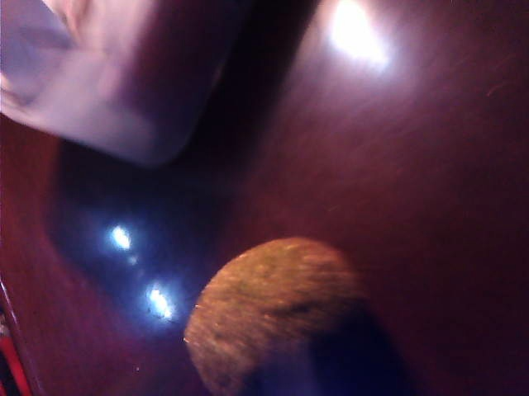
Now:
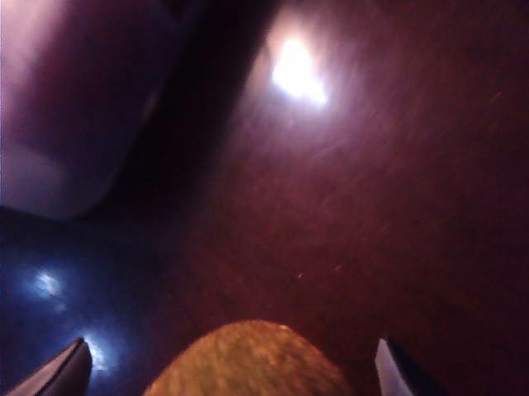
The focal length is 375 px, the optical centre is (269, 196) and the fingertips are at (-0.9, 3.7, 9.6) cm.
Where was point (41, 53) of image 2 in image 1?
[142, 40]
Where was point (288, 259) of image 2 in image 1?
[324, 196]
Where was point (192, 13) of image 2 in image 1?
out of view
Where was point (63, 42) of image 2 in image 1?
[157, 31]
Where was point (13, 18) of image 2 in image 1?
[119, 14]
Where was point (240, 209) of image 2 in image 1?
[289, 157]
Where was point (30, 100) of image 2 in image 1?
[134, 76]
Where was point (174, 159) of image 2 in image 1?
[237, 118]
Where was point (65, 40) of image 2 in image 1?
[158, 29]
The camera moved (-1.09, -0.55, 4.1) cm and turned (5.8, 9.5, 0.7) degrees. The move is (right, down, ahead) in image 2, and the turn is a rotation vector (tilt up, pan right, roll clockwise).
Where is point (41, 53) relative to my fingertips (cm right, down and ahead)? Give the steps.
Match in image 1: (142, 40)
Lens distortion: small
With the camera's turn undone = (142, 40) rotated by (-5.8, -9.5, -0.7) degrees = (72, 75)
Parallax in x = 72 − 41 = 31 px
Pixels from centre = 72 − 269 = -197 px
Depth = (focal length × move right − pixels from centre × move ahead) / parallax = (375 × (-1.09) − (-197) × 4.1) / 31 = (-408.75 − (-807.7)) / 31 = 398.95 / 31 = 12.9 cm
Right of the camera = (x − centre x) × depth / focal length = (41 − 269) × 12.9 / 375 = -7.8 cm
Down from the camera = (y − centre y) × depth / focal length = (53 − 196) × 12.9 / 375 = -4.9 cm
Offset = (right, down, depth) − fingertips = (-7.8, -4.9, 12.9) − (-0.9, 3.7, 9.6) = (-6.9, -8.6, 3.3) cm
Would closing now pinch that exact spot? no
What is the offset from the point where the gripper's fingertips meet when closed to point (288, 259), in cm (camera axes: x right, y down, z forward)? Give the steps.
Match in image 1: (324, 196)
Lens distortion: small
With the camera's turn undone = (324, 196) rotated by (-5.8, -9.5, -0.7) degrees = (262, 234)
Parallax in x = 262 − 288 = -26 px
Pixels from centre = 262 − 269 = -7 px
Depth = (focal length × move right − pixels from centre × move ahead) / parallax = (375 × (-1.09) − (-7) × 4.1) / (-26) = (-408.75 − (-28.7)) / (-26) = -380.05 / (-26) = 14.6 cm
Right of the camera = (x − centre x) × depth / focal length = (288 − 269) × 14.6 / 375 = 0.7 cm
Down from the camera = (y − centre y) × depth / focal length = (259 − 196) × 14.6 / 375 = 2.5 cm
Offset = (right, down, depth) − fingertips = (0.7, 2.5, 14.6) − (-0.9, 3.7, 9.6) = (1.6, -1.2, 5.0) cm
Would closing now pinch that exact spot? no
